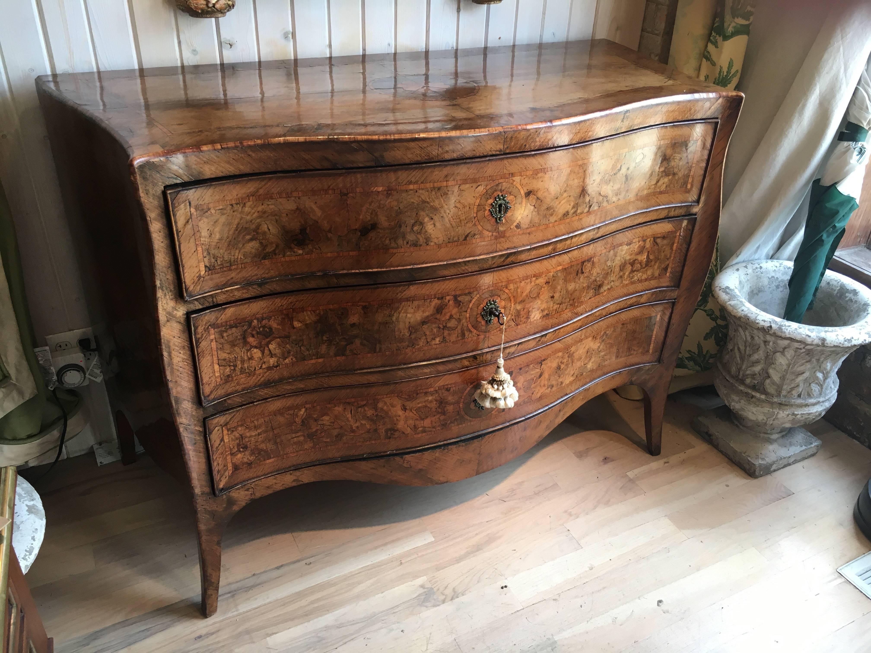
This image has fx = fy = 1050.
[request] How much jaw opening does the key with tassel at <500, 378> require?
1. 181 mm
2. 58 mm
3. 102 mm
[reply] 2.
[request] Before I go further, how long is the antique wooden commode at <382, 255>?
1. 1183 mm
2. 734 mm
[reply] 1.
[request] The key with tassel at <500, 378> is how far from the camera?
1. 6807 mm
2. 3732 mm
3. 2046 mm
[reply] 3.
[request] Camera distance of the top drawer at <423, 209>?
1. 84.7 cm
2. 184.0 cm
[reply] 2.
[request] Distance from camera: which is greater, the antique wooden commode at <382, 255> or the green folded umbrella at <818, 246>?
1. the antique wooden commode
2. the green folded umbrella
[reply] 2.
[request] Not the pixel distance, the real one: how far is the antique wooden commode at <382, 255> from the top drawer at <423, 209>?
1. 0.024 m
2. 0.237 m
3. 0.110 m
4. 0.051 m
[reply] 3.
